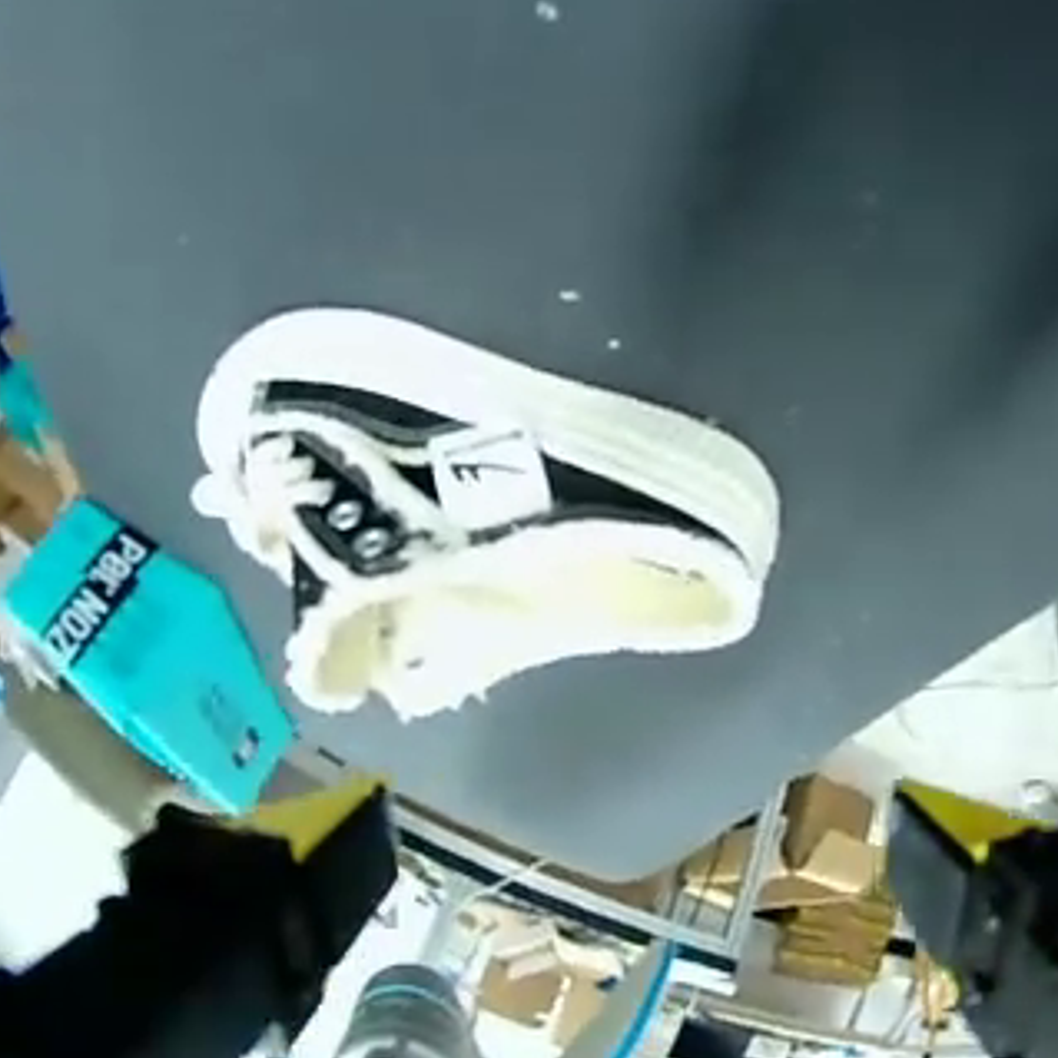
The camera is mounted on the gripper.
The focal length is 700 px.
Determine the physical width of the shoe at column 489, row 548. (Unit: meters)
0.131
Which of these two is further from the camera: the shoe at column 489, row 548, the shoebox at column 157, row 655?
shoebox
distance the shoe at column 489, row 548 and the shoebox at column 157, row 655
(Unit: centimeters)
47.0
